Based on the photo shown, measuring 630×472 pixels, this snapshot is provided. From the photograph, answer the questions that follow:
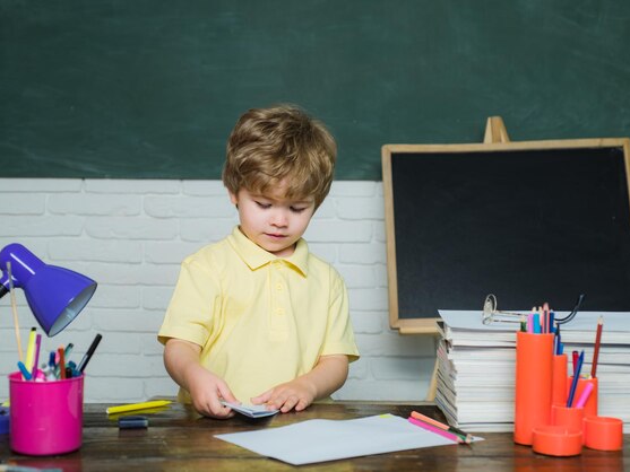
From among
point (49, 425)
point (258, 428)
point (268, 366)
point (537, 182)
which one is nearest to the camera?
point (49, 425)

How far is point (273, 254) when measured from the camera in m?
1.72

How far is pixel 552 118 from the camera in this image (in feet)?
8.95

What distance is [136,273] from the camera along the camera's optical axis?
2.69 meters

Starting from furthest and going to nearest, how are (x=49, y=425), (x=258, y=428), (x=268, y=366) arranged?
(x=268, y=366)
(x=258, y=428)
(x=49, y=425)

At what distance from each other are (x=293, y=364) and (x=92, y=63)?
56.8 inches

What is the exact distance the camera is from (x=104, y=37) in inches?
105

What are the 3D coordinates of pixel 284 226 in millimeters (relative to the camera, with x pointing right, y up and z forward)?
(-60, 19, 1634)

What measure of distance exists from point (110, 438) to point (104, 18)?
182 centimetres

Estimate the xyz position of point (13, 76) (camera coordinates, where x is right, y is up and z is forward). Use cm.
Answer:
(-96, 51, 266)

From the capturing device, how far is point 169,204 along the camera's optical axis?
2.69 m

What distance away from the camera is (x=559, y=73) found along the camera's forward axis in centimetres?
273

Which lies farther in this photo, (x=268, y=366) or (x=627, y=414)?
(x=268, y=366)

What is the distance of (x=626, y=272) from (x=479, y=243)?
1.43 feet

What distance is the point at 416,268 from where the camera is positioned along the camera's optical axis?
8.18 feet

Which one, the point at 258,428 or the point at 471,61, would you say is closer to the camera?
the point at 258,428

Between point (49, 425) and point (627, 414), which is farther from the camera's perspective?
point (627, 414)

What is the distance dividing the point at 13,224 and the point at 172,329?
1.31m

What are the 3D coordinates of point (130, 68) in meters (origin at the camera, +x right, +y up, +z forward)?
(-0.59, 0.54, 2.67)

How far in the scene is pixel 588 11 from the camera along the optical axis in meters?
2.72

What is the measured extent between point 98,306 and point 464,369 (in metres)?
1.69

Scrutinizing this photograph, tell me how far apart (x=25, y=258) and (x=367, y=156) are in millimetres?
1640

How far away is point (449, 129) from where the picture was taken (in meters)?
2.71
